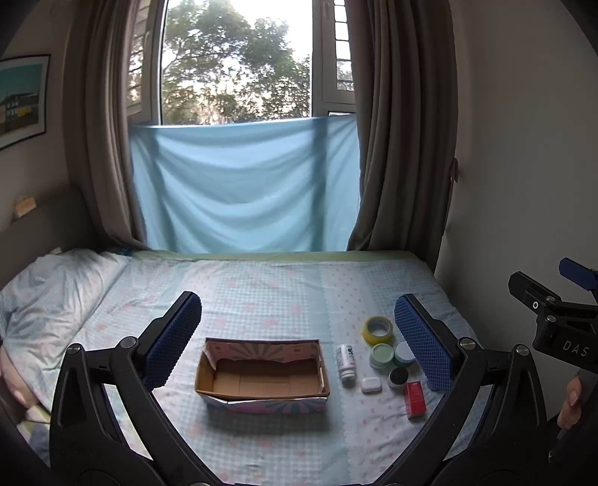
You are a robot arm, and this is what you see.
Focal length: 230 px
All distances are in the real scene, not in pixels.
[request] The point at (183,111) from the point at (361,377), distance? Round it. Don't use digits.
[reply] Fifty-six inches.
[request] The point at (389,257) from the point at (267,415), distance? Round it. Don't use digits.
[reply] Thirty-four inches.
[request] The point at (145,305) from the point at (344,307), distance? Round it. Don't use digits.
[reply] Thirty-one inches.
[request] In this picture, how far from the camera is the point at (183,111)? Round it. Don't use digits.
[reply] Forty-one inches.
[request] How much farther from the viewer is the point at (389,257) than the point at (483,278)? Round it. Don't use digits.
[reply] Thirteen inches.
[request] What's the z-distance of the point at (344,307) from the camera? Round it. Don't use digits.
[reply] Thirty-one inches.
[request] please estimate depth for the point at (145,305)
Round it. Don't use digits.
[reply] Twenty-nine inches.
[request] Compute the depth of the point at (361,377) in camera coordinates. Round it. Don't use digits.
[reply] Twenty-one inches.
